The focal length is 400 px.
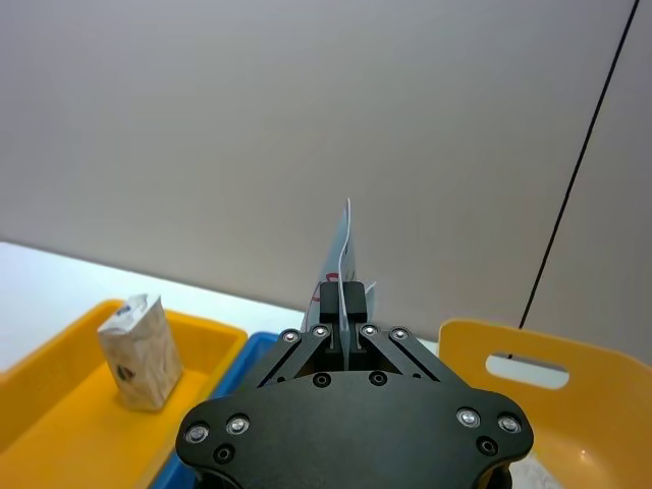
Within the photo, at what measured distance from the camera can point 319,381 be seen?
0.12 metres

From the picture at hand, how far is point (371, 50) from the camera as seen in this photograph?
43.7 centimetres

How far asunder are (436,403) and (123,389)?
35.3 centimetres

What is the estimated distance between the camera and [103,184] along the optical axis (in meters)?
0.59

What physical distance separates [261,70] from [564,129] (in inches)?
13.67

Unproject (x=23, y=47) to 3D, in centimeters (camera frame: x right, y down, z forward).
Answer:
(-40.7, -26.2, 53.2)

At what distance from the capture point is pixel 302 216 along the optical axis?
1.781ft

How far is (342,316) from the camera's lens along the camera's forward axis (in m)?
0.16

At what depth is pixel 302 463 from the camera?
95 mm

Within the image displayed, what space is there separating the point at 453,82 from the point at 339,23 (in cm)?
13.9

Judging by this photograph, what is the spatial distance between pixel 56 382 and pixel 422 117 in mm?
474

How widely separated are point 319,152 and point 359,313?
366 millimetres

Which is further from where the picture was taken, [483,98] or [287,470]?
[483,98]

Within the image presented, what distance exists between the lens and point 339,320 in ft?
0.53

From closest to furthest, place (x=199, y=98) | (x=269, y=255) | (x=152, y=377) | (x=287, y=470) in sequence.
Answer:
(x=287, y=470)
(x=152, y=377)
(x=199, y=98)
(x=269, y=255)

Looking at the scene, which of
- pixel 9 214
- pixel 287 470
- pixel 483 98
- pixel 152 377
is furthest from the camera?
pixel 9 214

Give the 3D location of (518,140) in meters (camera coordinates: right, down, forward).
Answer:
(0.211, -0.114, 0.442)

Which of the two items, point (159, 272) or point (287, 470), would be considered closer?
point (287, 470)

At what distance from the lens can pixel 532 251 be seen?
1.609ft

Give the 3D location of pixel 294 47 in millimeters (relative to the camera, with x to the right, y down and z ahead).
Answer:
(-37, -222, 454)

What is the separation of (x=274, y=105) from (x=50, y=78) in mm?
325

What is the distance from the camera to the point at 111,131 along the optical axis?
55.5 cm

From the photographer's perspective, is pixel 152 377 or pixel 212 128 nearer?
pixel 152 377
